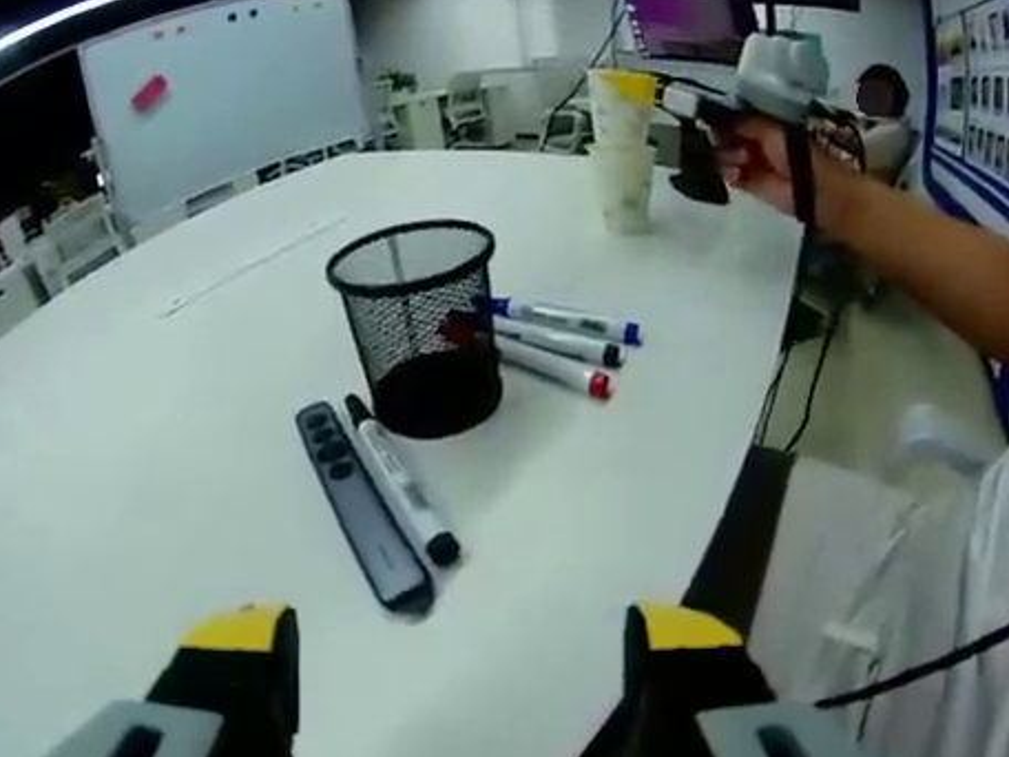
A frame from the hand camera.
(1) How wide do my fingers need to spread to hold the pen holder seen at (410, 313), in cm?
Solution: Around 7.0 centimetres across.
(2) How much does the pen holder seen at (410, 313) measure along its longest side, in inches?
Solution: Roughly 5.0 inches.
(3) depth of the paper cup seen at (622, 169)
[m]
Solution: 0.413 metres from the camera.
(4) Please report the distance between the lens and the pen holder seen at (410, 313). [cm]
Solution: Around 21.4 centimetres.
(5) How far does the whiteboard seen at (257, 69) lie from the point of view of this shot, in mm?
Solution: About 1080 millimetres from the camera.
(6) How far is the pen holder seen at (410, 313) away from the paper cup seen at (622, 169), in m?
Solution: I get 0.329 metres.
